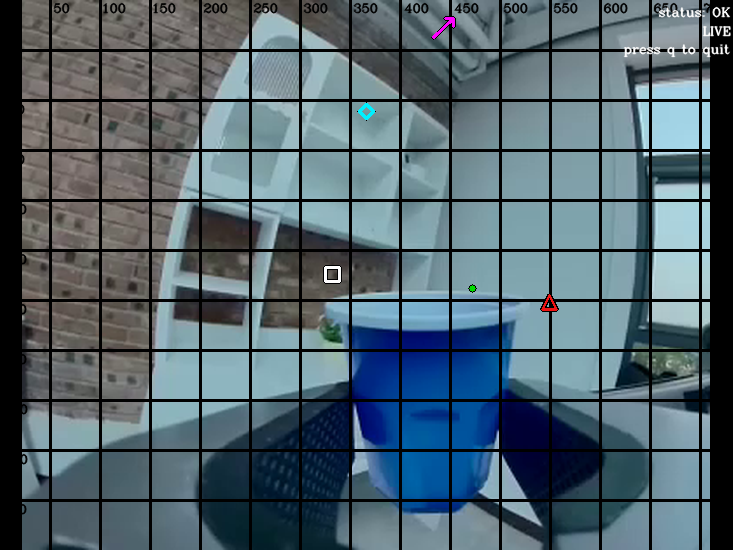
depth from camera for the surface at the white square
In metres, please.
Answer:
1.306 meters
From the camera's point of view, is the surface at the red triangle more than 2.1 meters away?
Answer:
No
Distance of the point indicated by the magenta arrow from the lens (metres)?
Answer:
0.957 meters
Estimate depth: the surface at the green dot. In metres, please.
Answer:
1.308 meters
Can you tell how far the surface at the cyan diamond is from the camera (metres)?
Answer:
1.153 meters
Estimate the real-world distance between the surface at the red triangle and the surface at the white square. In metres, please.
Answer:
1.025 meters
